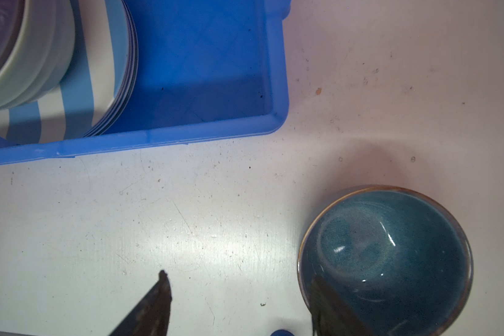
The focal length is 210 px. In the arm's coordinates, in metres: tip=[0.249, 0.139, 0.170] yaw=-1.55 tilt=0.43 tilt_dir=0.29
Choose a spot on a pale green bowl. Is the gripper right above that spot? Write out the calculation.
Pale green bowl: at (38, 60)
Where the gripper would land: (254, 206)
Gap right in the image ≈ -0.165 m
Gap up in the image ≈ 0.130 m
Image right, in the arm's axes = (cos(yaw), sin(yaw)) = (cos(-1.55), sin(-1.55)) = (0.021, -1.000)
Image up, in the arm's axes = (-sin(yaw), cos(yaw)) = (1.000, 0.021)
Move = gap right * image right + gap up * image up = -0.165 * (0.021, -1.000) + 0.130 * (1.000, 0.021) = (0.127, 0.168) m
Goal = tip + move = (0.249, 0.139) + (0.127, 0.168) = (0.376, 0.307) m
Distance to move = sqrt(0.127^2 + 0.168^2) = 0.211 m
Lined up (within 0.02 m)? 0.211 >= 0.02, so no
